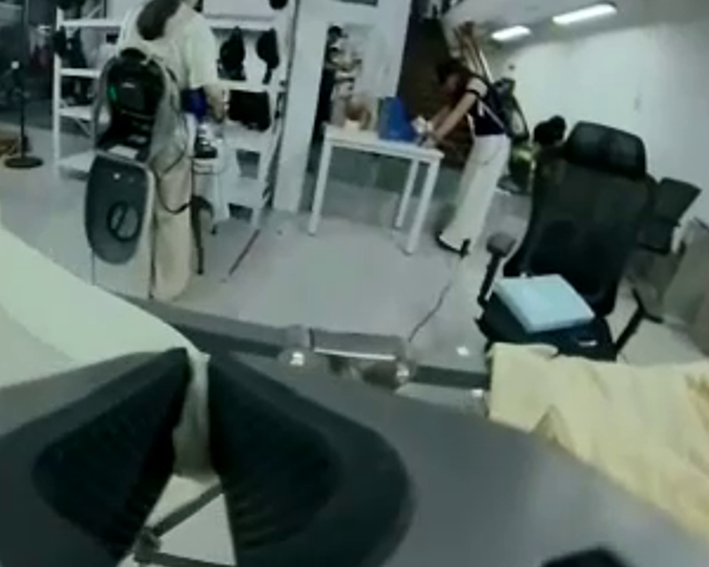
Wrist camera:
How much distance separates the camera from the spot at (376, 145) in meters?
2.36 m.
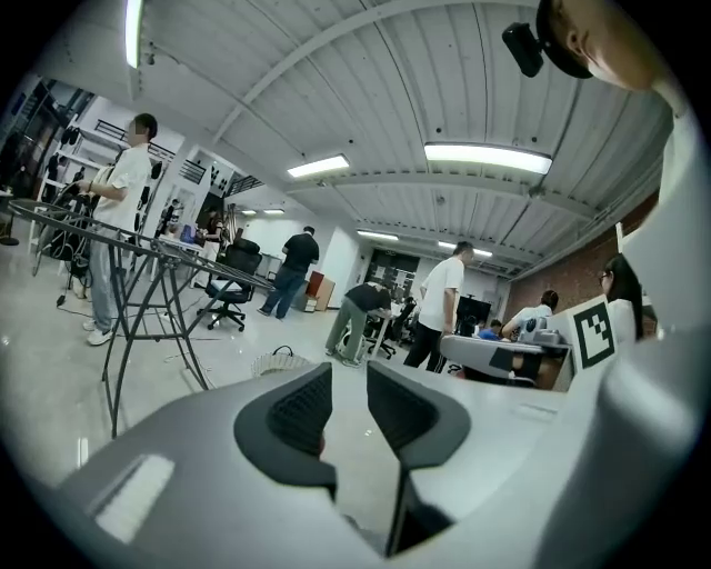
How much distance separates the camera from the spot at (304, 339) in meters?
2.40 m.
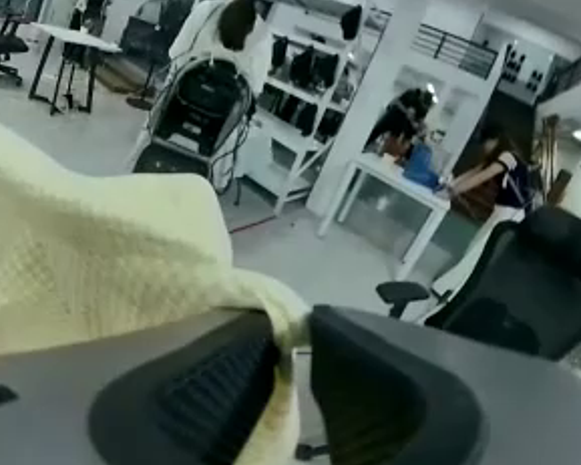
How much distance separates the camera from the spot at (391, 156) in meters?
2.45 m.
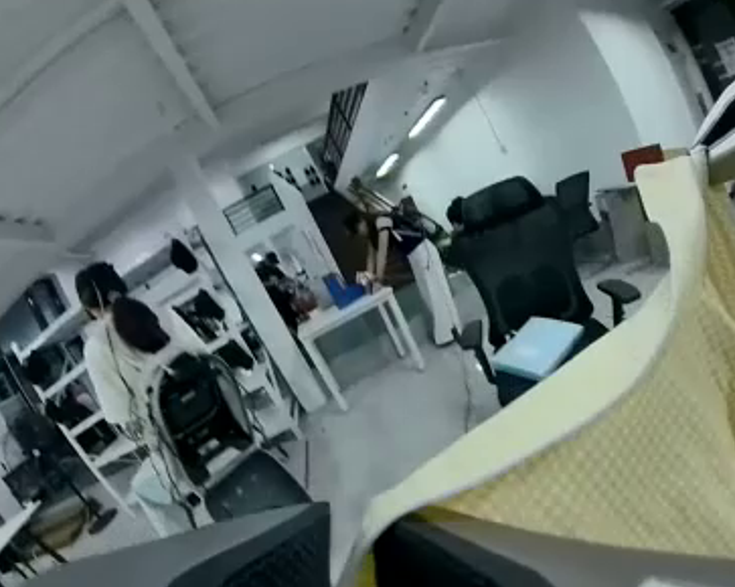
How much distance separates the camera from the spot at (511, 171) in meters?
4.04 m.
